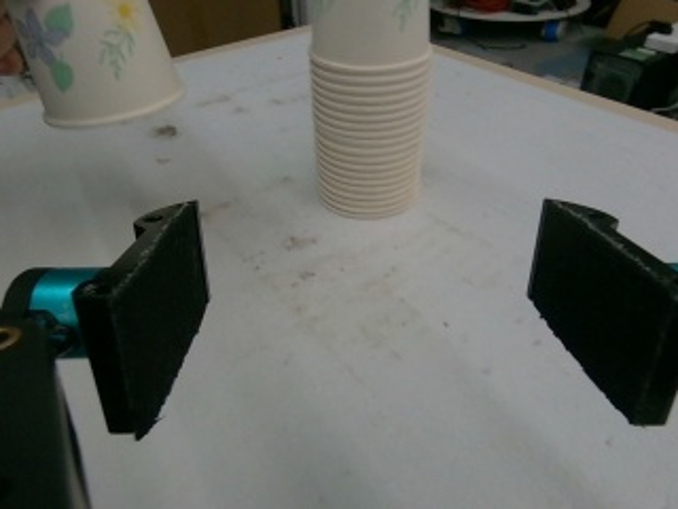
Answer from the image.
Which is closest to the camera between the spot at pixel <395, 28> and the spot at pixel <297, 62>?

the spot at pixel <395, 28>

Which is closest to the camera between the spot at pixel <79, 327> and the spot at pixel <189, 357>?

the spot at pixel <79, 327>

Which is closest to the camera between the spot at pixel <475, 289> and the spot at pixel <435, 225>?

the spot at pixel <475, 289>

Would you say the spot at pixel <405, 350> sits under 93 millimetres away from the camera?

no

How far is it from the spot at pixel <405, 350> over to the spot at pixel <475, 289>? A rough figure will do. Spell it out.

fifty-nine millimetres

